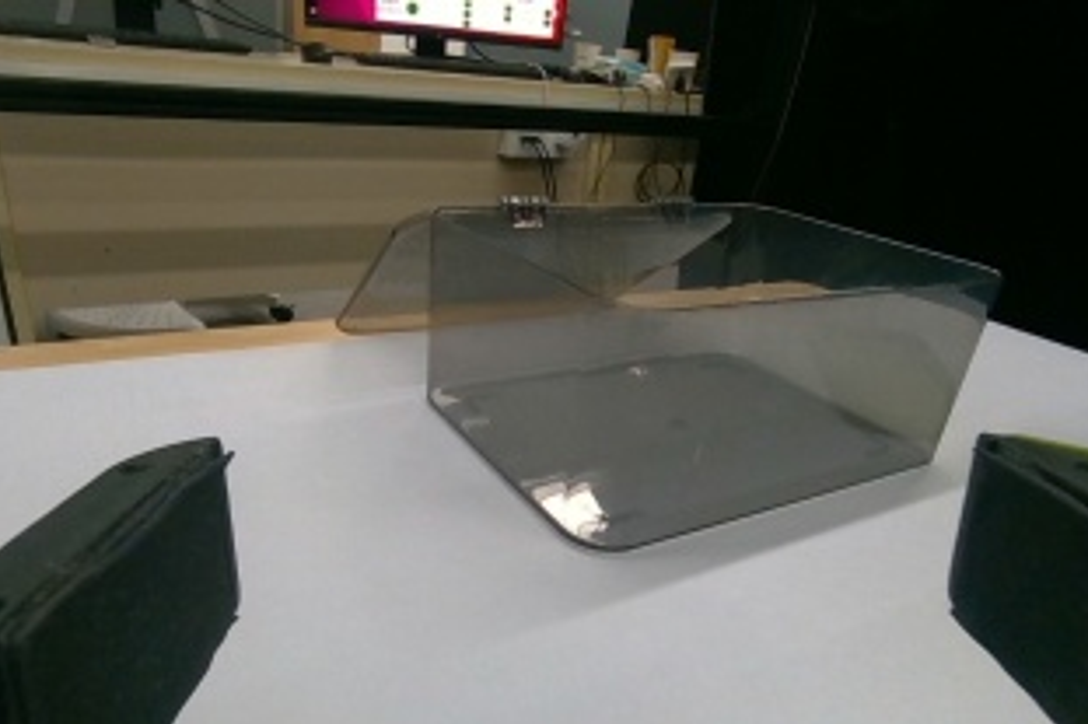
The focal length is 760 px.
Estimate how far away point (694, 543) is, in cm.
30.3
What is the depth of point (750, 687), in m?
0.234
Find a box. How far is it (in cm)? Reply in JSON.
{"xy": [697, 368], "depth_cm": 26.8}
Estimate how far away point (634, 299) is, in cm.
46.7
